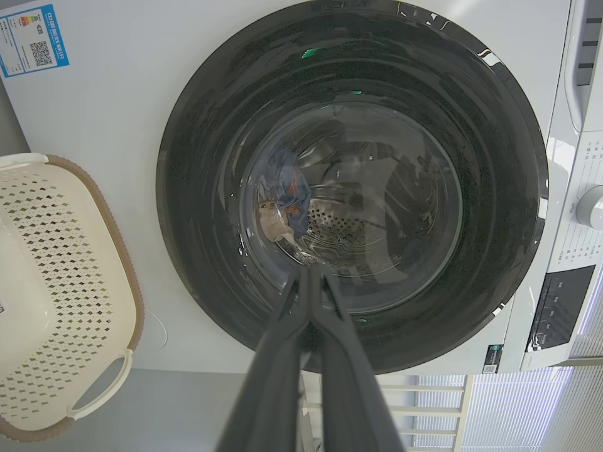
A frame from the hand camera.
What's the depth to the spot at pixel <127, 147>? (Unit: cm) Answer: about 39.2 cm
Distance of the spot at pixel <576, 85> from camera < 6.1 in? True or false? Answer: false
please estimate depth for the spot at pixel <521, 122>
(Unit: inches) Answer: about 10.9 in
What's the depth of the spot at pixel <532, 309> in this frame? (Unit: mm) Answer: about 393 mm
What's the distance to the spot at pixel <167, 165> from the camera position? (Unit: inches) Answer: about 14.0 in
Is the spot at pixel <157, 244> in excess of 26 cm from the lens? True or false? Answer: true
